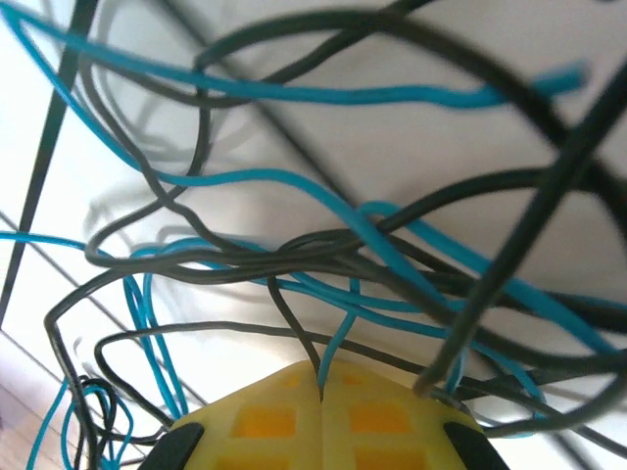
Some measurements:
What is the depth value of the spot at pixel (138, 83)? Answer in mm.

70

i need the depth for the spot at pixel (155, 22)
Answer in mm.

62

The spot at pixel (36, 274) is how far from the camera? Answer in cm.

13

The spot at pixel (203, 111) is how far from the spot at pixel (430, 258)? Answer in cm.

5

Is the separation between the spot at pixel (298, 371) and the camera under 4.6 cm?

No

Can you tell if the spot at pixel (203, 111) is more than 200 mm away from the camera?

No

